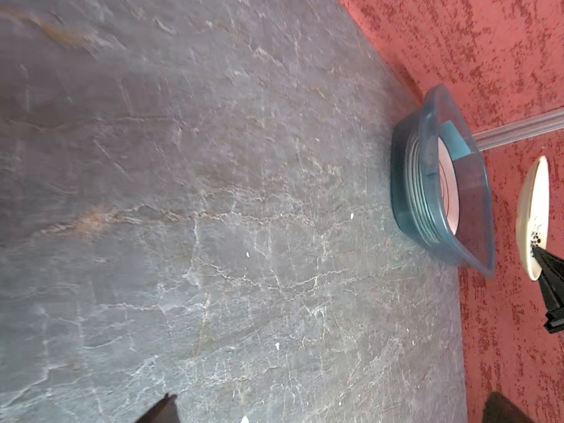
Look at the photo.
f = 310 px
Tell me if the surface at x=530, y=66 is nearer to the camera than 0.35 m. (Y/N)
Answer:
N
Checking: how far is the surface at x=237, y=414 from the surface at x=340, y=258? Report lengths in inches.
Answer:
~7.2 in
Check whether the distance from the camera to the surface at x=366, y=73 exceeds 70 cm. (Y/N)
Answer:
N
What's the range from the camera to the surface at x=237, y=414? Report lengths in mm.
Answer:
Roughly 233 mm from the viewpoint.
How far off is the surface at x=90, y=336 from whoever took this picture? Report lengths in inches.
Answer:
7.3 in from the camera.
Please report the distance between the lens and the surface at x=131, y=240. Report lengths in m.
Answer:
Estimated at 0.209 m.
